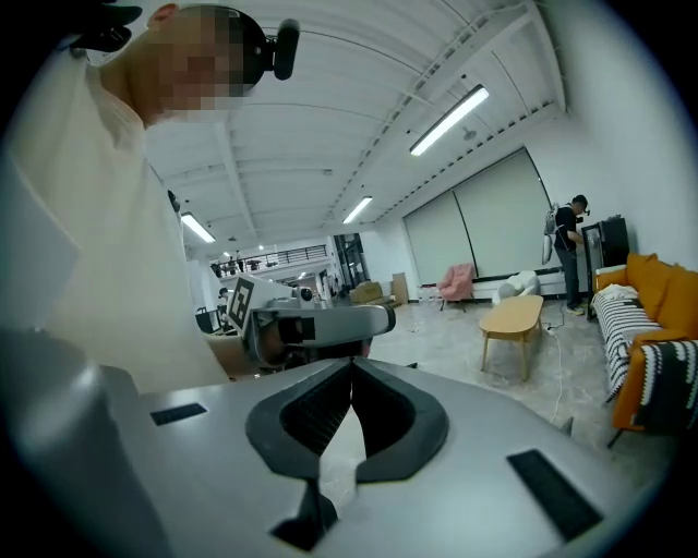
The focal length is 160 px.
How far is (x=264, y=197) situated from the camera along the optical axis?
8.266 feet

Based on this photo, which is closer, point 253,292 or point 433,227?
point 253,292

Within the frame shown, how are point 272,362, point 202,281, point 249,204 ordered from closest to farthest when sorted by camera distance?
point 272,362, point 249,204, point 202,281

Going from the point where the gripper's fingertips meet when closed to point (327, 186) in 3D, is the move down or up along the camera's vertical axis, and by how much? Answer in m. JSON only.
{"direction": "up", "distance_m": 1.712}

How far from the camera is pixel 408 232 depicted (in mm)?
4474

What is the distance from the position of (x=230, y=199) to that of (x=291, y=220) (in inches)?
61.76

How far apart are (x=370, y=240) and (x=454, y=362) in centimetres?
495.0

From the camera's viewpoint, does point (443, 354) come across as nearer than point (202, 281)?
Yes

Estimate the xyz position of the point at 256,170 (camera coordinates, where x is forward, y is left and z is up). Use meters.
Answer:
(1.873, 1.270, 1.482)

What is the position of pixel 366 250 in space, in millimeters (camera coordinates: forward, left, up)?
(6172, -696, 1040)

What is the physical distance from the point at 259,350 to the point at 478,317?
3.132 meters

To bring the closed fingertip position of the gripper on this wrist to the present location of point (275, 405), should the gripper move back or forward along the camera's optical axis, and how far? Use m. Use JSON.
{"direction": "back", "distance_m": 0.054}

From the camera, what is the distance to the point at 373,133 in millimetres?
1740

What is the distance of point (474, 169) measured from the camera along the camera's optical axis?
2.345m

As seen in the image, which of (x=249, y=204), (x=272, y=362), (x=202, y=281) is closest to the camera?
(x=272, y=362)

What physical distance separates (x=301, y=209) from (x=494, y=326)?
12.015ft

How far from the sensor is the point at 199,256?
318.0 centimetres

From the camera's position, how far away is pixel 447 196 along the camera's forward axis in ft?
10.402

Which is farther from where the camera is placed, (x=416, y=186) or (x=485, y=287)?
(x=416, y=186)

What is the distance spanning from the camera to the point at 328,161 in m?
2.143

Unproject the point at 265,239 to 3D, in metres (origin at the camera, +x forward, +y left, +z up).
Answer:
(3.755, 2.046, 0.944)

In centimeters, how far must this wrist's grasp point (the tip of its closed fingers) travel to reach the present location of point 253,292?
12.4

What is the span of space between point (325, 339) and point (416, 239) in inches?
184.68

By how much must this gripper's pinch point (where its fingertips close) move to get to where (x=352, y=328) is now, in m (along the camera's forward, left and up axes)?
(0.023, -0.010, 0.012)

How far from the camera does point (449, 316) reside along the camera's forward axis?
9.021 ft

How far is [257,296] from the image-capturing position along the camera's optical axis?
172 millimetres

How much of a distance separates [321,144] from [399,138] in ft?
3.300
